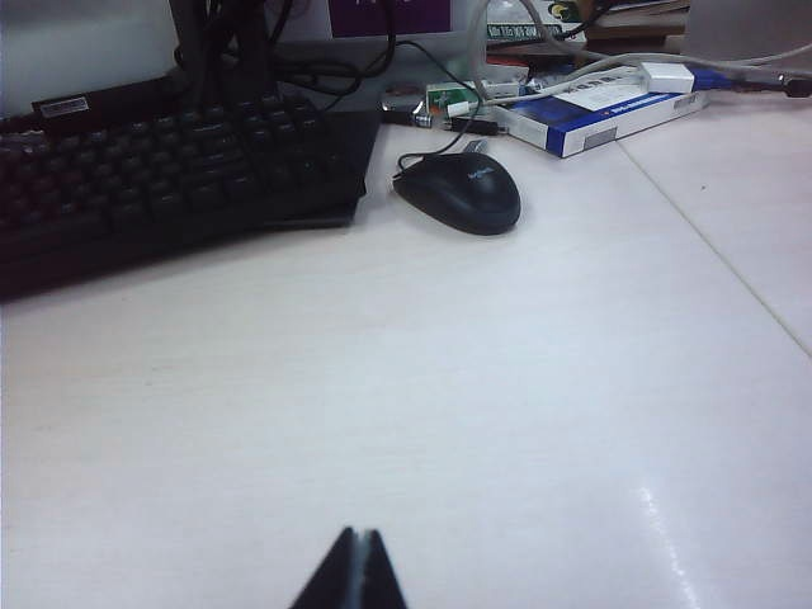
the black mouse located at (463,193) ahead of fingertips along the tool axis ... 12 inches
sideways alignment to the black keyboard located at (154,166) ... 7 inches to the left
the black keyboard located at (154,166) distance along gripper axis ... 13 inches
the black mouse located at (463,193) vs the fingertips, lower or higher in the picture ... higher
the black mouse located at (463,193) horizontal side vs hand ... right
